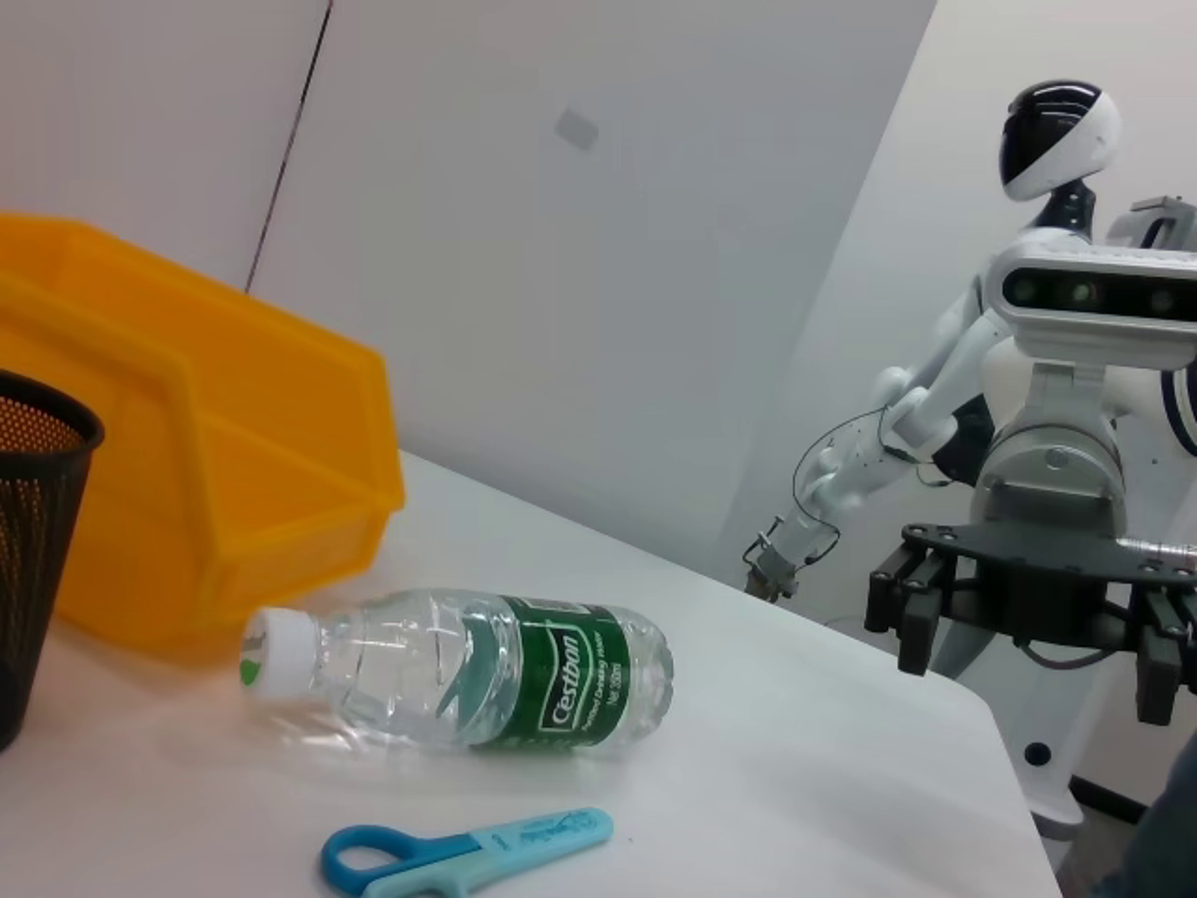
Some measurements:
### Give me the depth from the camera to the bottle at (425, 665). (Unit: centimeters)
Its depth is about 43.2 cm.

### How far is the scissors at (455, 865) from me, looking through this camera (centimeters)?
Somewhere near 37.5 cm.

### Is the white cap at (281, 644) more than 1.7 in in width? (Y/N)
N.

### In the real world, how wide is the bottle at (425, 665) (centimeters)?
Just about 5.9 cm.

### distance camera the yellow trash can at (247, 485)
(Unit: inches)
Around 21.6 in.

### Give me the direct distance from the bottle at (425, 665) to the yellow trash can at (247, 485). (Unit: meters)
They're about 0.167 m apart.

